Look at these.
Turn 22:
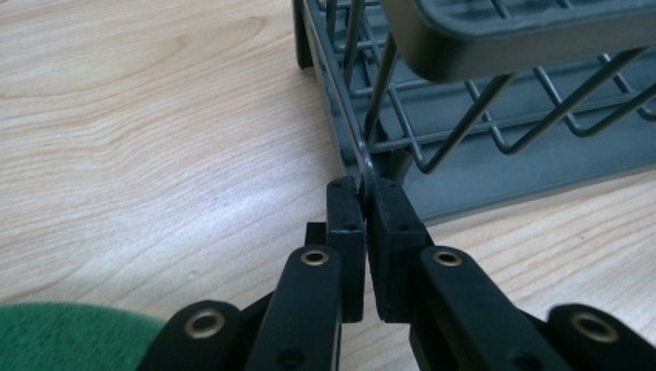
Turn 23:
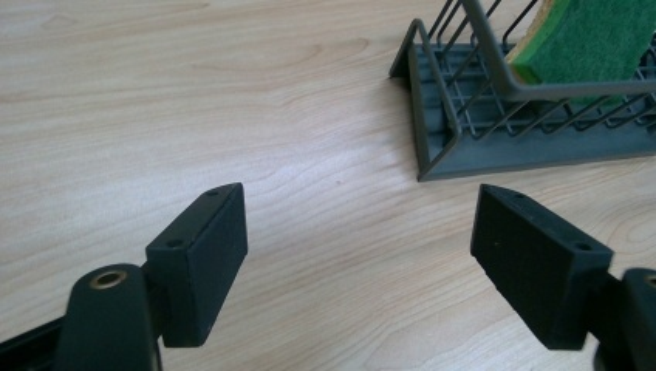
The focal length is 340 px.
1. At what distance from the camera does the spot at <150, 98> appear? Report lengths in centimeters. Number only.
22.5
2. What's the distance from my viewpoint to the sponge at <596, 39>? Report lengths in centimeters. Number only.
18.6
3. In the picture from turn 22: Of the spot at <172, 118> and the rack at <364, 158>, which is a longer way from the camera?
spot at <172, 118>
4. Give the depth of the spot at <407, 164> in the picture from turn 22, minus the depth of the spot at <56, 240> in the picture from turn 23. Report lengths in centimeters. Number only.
-8.3
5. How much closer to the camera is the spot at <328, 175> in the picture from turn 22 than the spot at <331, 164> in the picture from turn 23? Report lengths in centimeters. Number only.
8.7
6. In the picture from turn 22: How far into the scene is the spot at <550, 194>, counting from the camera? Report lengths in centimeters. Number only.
14.3
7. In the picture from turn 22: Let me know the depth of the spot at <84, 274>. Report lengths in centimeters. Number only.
12.3
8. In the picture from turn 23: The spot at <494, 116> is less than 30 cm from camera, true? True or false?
True
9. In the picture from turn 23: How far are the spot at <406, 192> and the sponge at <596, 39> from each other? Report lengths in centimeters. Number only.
13.8
